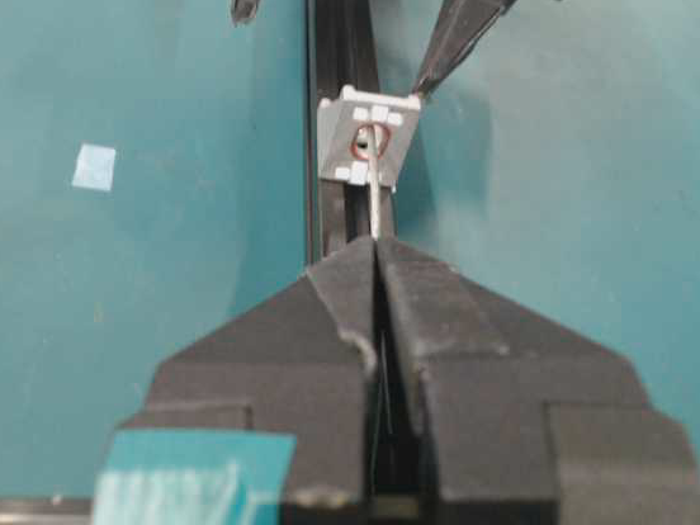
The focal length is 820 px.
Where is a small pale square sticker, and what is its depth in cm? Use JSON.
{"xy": [94, 168], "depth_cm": 24.4}
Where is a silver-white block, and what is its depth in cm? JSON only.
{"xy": [370, 142], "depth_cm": 19.8}
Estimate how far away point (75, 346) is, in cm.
20.3
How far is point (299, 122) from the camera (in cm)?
28.0
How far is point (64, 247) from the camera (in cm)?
22.2
